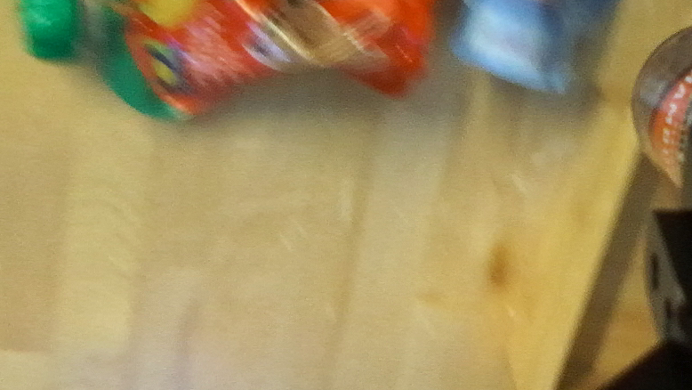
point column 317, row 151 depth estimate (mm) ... 378
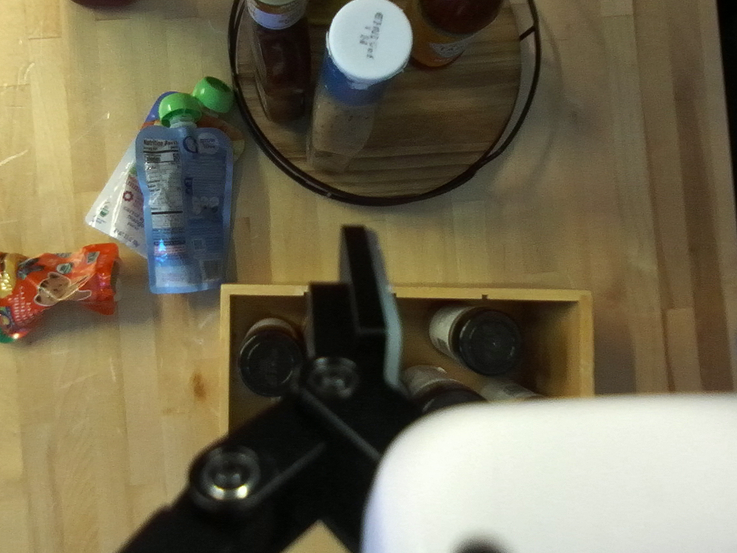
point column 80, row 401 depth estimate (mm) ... 535
